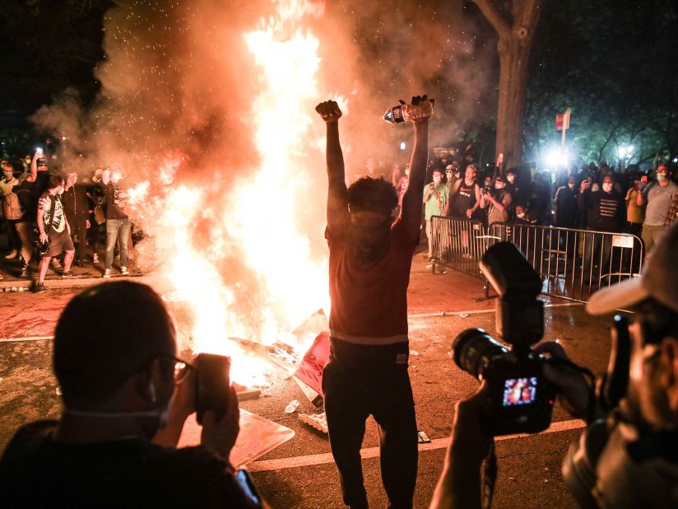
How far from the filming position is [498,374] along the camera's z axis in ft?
5.22

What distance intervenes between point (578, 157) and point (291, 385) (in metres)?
38.8

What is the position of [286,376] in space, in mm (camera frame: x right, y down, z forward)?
(-579, 1357, 5768)

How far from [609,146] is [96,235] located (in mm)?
38951

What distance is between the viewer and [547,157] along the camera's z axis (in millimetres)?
39393

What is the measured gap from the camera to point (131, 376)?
1324 millimetres

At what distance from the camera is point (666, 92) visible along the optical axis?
30658 millimetres

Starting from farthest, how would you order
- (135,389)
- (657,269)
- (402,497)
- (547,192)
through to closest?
(547,192)
(402,497)
(135,389)
(657,269)

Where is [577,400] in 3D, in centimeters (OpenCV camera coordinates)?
(76, 47, 165)

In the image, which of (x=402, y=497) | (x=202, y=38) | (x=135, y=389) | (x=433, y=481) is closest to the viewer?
(x=135, y=389)

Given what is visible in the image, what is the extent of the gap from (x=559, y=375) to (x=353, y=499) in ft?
6.00

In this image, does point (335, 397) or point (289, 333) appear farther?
point (289, 333)

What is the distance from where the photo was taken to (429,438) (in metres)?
4.35

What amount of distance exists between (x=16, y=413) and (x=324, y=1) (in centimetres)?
718

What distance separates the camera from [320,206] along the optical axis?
9069 mm

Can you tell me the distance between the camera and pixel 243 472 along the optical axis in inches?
57.4

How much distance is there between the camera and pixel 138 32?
437 inches

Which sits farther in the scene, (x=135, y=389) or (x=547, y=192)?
(x=547, y=192)

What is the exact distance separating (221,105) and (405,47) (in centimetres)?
764

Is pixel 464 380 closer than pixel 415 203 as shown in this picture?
No

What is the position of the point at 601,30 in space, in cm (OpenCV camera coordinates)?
(1490, -1270, 2922)

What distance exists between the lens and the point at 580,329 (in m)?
7.30

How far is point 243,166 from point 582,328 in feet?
18.1
